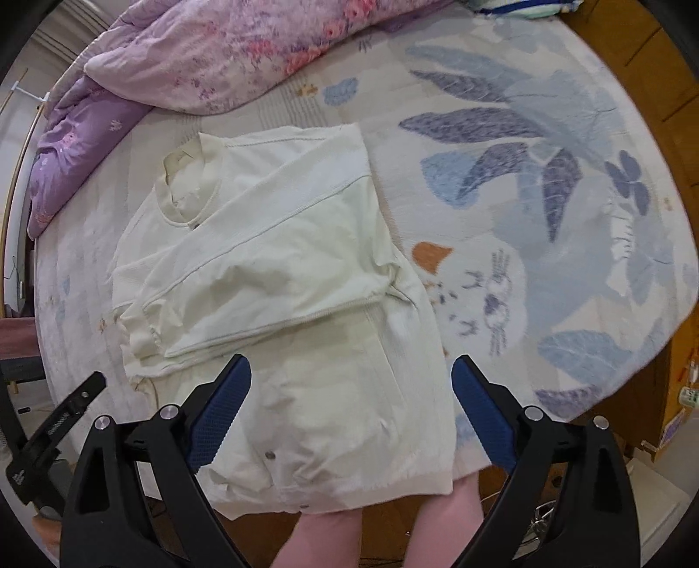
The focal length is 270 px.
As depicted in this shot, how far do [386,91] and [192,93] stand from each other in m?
0.37

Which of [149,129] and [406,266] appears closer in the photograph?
[406,266]

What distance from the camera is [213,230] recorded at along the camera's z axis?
35.9cm

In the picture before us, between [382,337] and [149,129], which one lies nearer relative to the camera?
[382,337]

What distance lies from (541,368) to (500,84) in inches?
18.95

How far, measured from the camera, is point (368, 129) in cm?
35.1

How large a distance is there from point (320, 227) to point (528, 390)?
1.228 feet

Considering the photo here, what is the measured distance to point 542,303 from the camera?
0.31 m

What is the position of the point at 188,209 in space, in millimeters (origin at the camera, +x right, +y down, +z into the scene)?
(-258, -121, 366)

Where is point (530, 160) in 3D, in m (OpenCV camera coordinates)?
(0.282, -0.194, 0.318)

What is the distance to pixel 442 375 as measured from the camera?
1.000 feet

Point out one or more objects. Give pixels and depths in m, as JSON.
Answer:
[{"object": "sheet", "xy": [545, 219], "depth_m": 0.311}]

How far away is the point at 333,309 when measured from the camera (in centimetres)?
31.9

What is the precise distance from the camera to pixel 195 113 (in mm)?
385

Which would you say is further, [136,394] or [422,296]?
[136,394]

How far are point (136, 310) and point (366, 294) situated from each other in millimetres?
387

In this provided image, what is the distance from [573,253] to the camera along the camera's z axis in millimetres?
304

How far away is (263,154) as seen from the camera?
0.36 meters
